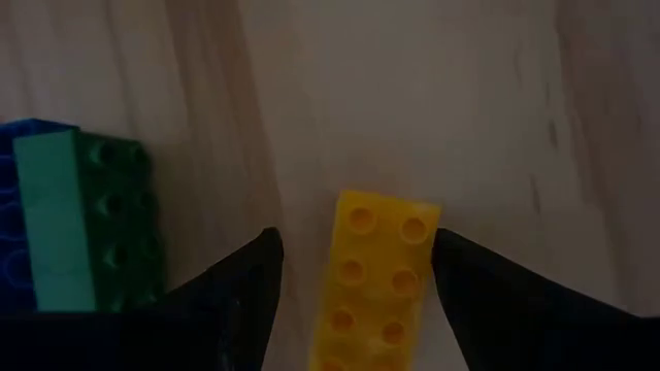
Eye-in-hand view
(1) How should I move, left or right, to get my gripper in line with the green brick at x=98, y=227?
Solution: Left, no doubt.
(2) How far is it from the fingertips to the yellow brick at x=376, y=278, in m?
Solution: Estimated at 0.012 m.
